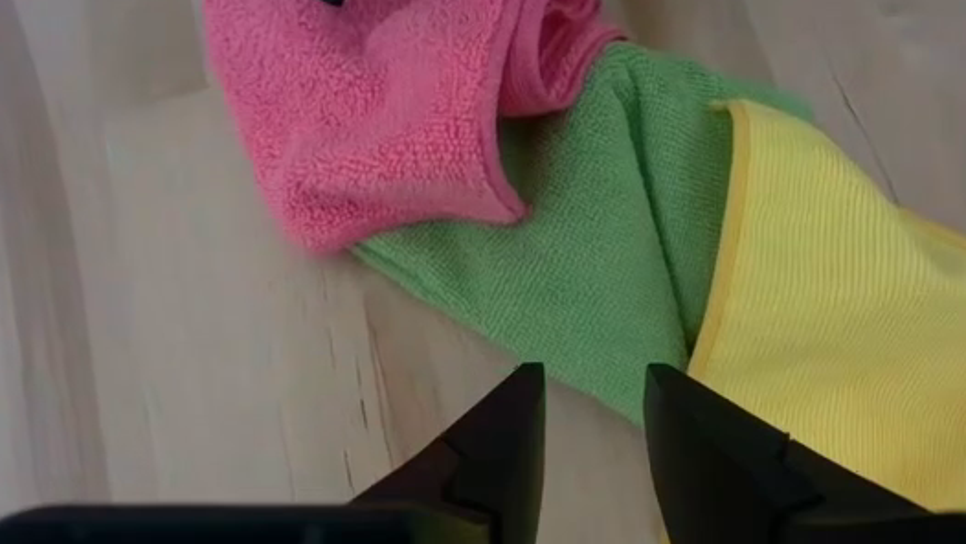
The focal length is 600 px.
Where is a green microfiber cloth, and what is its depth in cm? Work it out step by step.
Location: (577, 285)
Edge pixels: (500, 343), (659, 54)
Size in pixels = sqrt((659 - 500)^2 + (343 - 54)^2) = 330 px
Physical size ≈ 11.9 cm
Depth = focal length * physical size / size in pixels = 600 * 11.9 / 330 = 21.6 cm
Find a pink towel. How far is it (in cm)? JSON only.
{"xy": [373, 85], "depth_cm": 20.0}
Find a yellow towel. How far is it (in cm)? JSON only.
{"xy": [928, 351], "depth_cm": 18.8}
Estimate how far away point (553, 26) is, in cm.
19.4
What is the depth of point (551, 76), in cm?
19.7
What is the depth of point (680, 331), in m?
0.210
